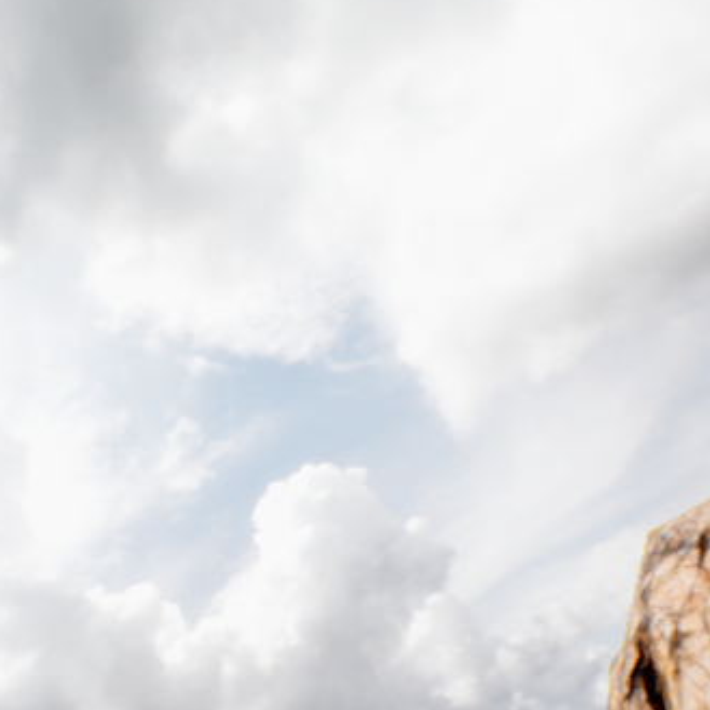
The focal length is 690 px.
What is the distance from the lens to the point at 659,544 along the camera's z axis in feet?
51.8

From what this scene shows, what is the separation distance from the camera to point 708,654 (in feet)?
40.6

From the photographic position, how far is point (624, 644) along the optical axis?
15.5 meters

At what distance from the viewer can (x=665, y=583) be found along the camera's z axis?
47.4 feet
